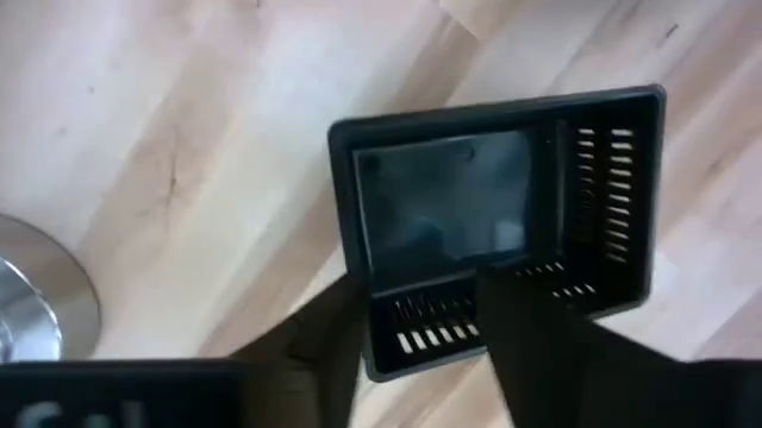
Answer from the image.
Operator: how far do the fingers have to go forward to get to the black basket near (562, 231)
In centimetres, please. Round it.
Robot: approximately 14 centimetres
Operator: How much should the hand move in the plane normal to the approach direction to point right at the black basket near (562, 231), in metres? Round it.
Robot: right: 0.10 metres, down: 0.04 metres
